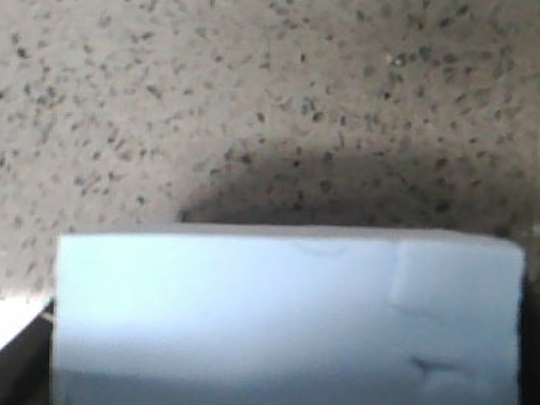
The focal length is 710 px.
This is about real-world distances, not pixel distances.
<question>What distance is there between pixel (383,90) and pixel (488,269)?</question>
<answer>approx. 7.2 cm</answer>
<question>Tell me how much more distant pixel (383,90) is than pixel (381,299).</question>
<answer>approx. 6.6 cm</answer>
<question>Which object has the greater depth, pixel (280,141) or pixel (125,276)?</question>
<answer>pixel (280,141)</answer>
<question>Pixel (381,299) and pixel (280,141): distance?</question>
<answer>approx. 7.3 cm</answer>
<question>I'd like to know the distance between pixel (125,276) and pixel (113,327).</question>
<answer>approx. 0.6 cm</answer>
